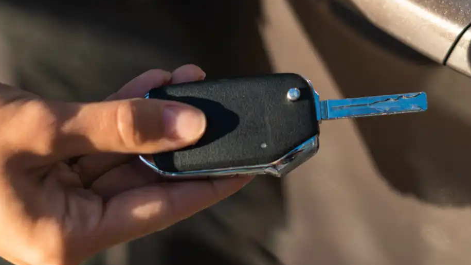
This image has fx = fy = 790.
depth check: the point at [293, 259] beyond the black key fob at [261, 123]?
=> Yes.
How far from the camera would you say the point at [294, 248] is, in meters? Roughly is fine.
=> I'd say 0.42m.
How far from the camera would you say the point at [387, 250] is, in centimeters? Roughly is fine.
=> 39cm or so.
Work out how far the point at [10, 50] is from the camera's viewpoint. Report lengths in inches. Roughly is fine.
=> It's 17in away.
